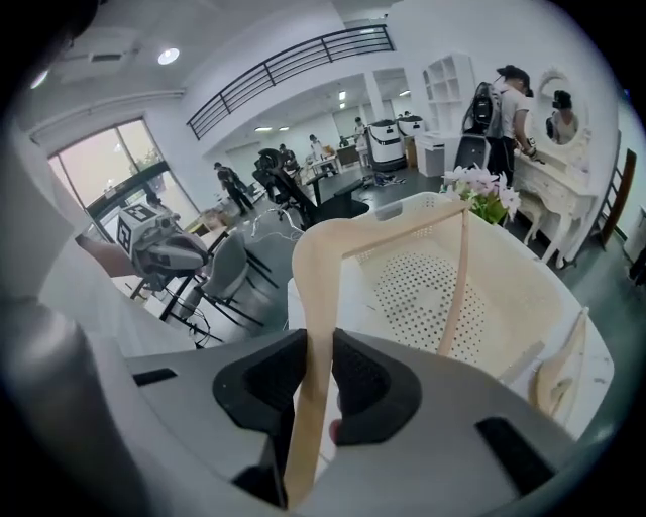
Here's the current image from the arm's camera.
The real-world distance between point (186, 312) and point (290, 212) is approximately 2.42 meters.
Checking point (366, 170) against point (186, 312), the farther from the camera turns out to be point (366, 170).
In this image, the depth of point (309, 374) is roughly 0.10 meters.
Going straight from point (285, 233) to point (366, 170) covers 2.74 meters.
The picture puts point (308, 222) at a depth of 1.25 meters.
